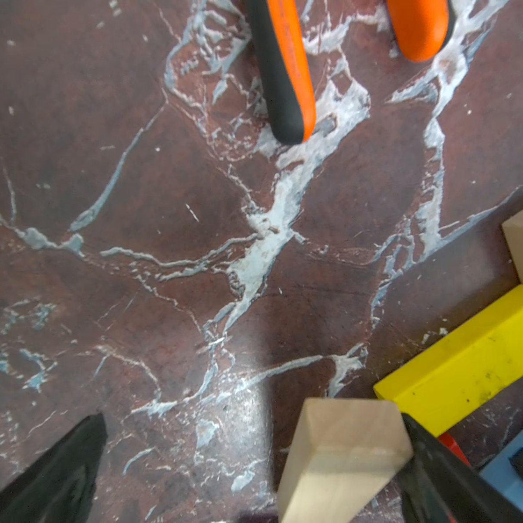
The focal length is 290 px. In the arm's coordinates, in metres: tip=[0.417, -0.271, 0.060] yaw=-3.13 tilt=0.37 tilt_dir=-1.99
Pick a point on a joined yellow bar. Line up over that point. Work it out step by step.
Joined yellow bar: at (500, 344)
Spot straight below the gripper: (232, 367)
Error right in the image: about 0.123 m
Error up in the image: about 0.009 m
Image right, in the arm's axes = (cos(yaw), sin(yaw)) = (cos(-3.13), sin(-3.13)) = (-1.000, -0.012)
Image up, in the arm's axes = (-sin(yaw), cos(yaw)) = (0.012, -1.000)
Move = error right * image right + error up * image up = 0.123 * (-1.000, -0.012) + 0.009 * (0.012, -1.000) = (-0.123, -0.010) m
Goal = tip + move = (0.417, -0.271) + (-0.123, -0.010) = (0.294, -0.281) m
Length of the move = sqrt((-0.123)^2 + (-0.010)^2) = 0.123 m
Lined up to begin with (within 0.02 m)? 0.123 >= 0.02, so no
